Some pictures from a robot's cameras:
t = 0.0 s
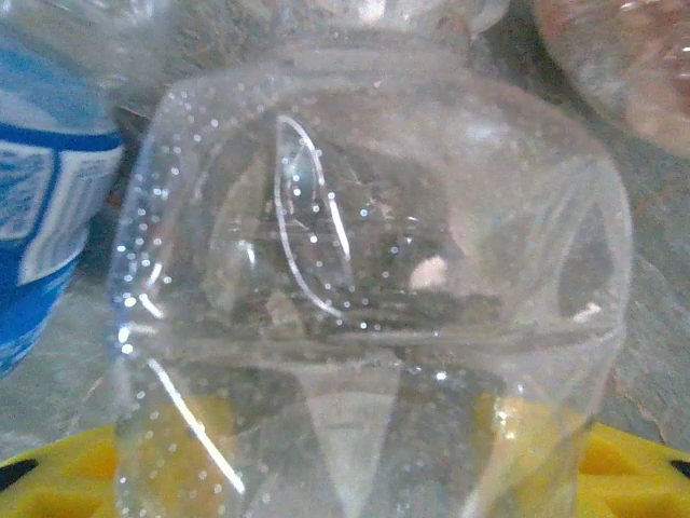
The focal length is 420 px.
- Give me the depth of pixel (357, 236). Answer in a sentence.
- I'd estimate 0.097 m.
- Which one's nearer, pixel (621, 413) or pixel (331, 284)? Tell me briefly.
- Closer: pixel (331, 284)
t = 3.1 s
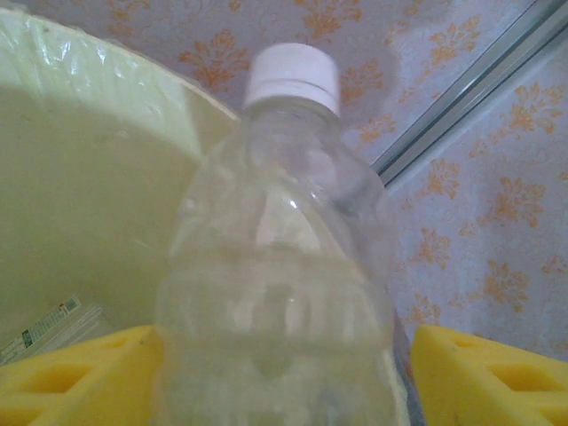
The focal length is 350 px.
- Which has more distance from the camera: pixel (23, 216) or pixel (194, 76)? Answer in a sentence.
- It's pixel (194, 76).
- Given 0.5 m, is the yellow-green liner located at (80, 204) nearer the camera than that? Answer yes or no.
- yes
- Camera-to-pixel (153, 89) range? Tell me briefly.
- Depth: 0.144 m.
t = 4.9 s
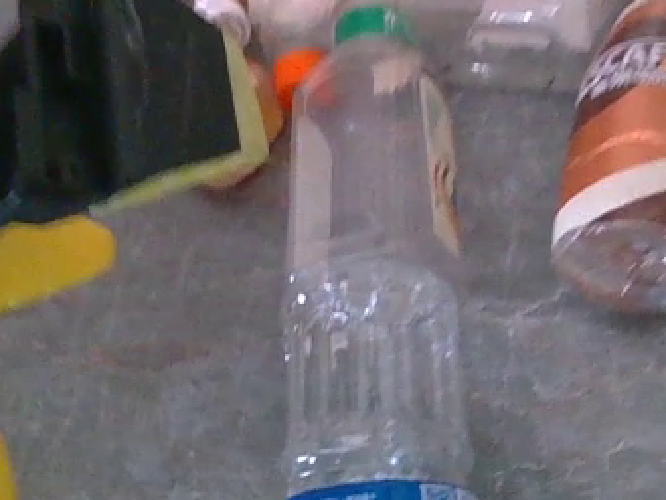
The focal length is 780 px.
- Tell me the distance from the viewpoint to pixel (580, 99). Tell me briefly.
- Roughly 0.262 m from the viewpoint.
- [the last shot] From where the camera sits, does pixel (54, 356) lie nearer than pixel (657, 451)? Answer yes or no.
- no
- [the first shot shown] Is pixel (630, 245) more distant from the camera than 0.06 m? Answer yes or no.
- yes
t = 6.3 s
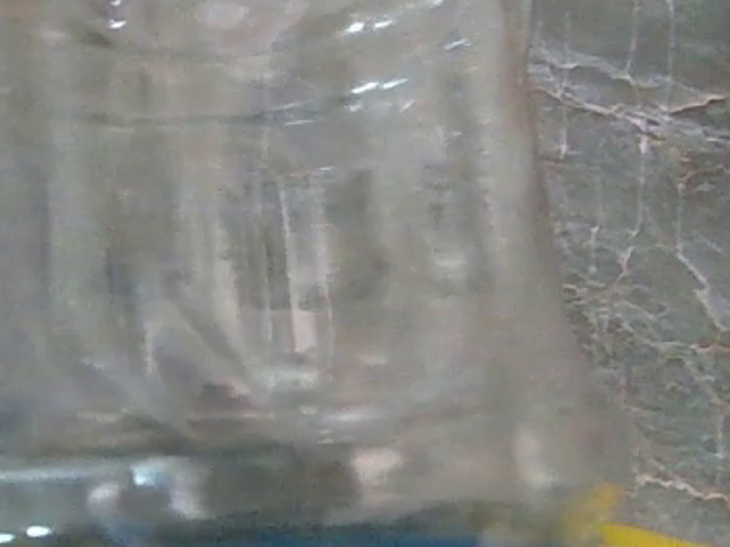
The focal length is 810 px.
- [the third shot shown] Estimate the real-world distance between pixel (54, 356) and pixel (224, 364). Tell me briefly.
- Somewhere around 0.107 m.
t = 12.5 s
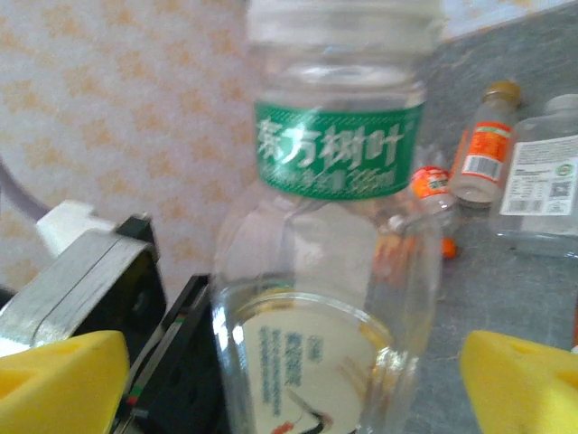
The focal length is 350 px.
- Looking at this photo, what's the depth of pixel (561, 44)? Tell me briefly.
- 0.438 m from the camera.
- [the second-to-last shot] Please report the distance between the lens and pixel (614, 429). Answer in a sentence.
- I'd say 0.114 m.
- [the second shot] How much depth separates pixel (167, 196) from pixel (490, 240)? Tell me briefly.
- Roughly 0.190 m.
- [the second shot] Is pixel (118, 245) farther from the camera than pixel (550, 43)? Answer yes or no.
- no
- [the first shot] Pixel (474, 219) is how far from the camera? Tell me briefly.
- Roughly 0.101 m.
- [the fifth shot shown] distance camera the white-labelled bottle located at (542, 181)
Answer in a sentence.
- It's about 0.339 m away.
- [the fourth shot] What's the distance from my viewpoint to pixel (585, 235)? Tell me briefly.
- 0.120 m.
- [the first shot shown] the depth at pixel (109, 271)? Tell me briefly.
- Roughly 0.094 m from the viewpoint.
